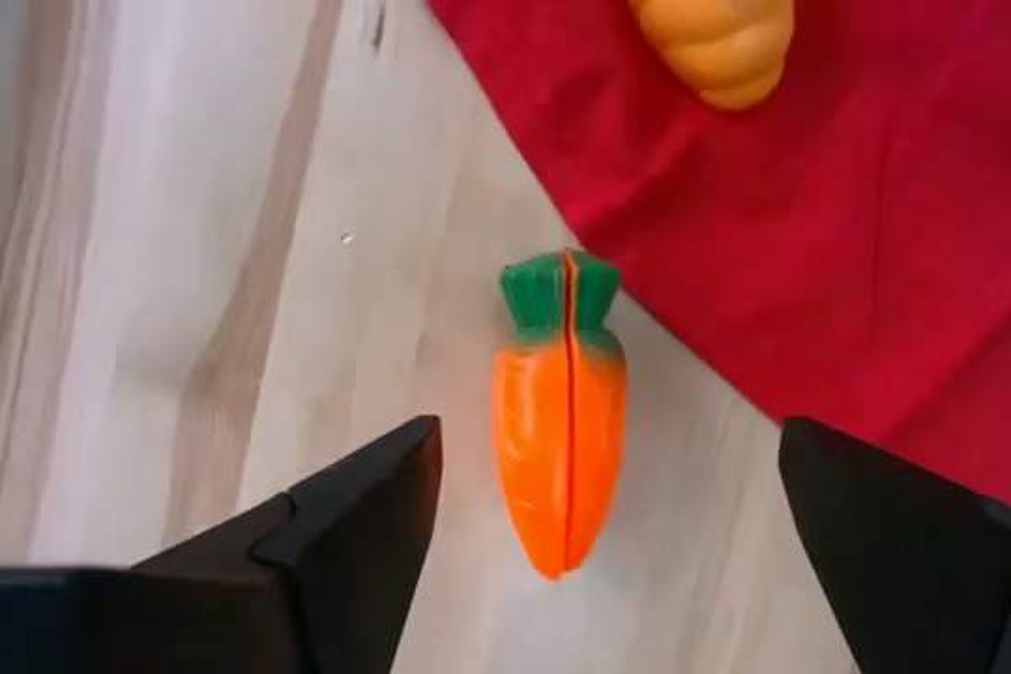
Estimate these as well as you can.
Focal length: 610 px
Prompt: How wide does the orange toy carrot located at x=558, y=371 measure?
Response: 3.5 cm

Prompt: how long the orange toy carrot located at x=558, y=371 is?
Response: 8.9 cm

Prompt: Which is closer: the red cloth, the orange toy carrot located at x=558, y=371?
Response: the orange toy carrot

Prompt: What's the as-the-crow-flies distance from the red cloth located at x=888, y=236 to the orange toy carrot located at x=558, y=371?
Response: 11.7 cm

